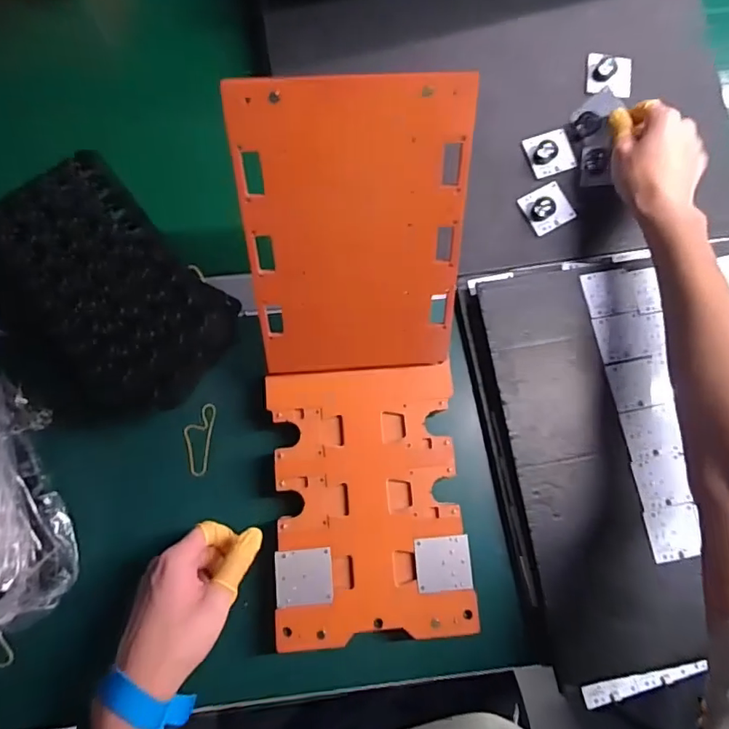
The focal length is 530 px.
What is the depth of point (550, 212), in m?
0.55
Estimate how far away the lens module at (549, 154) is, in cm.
56.6
